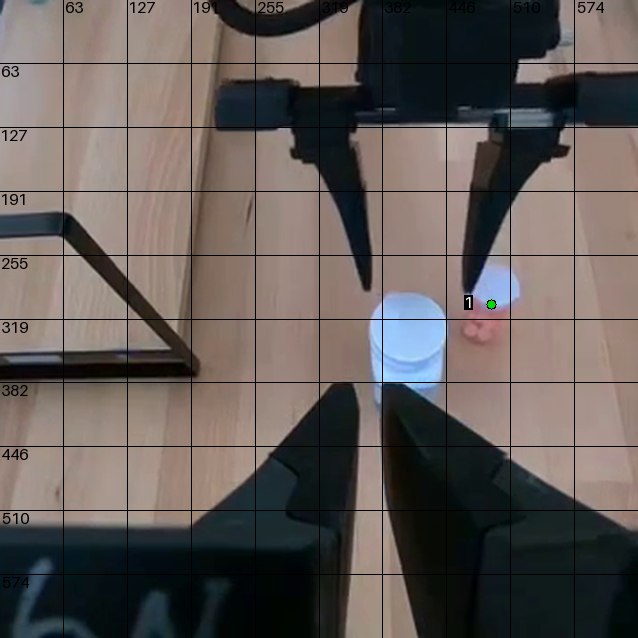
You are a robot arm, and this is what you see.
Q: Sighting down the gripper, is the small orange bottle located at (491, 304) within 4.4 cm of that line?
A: No.
